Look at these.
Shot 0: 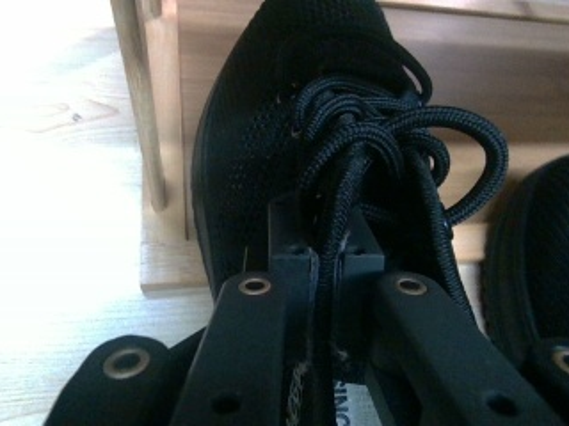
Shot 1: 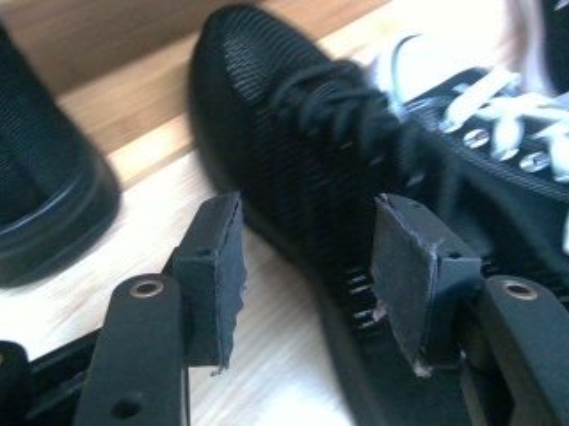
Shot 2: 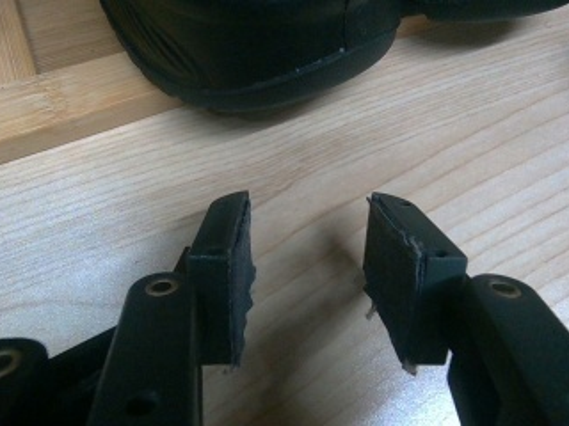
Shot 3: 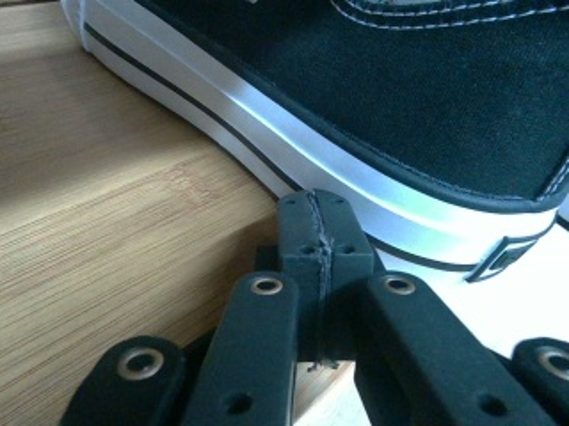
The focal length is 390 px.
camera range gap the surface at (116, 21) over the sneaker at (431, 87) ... 0.047 metres
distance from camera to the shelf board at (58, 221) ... 0.105 metres
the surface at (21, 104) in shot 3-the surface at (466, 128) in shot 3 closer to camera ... the surface at (466, 128) in shot 3
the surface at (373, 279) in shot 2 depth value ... 0.093 metres
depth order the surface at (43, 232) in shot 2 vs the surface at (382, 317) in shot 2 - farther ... the surface at (43, 232) in shot 2
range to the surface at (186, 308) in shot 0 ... 0.175 metres
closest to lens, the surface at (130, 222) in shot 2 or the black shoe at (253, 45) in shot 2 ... the black shoe at (253, 45) in shot 2
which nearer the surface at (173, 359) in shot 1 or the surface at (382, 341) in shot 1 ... the surface at (173, 359) in shot 1
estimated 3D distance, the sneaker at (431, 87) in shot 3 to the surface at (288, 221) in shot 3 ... 0.043 metres
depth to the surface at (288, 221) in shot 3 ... 0.085 metres
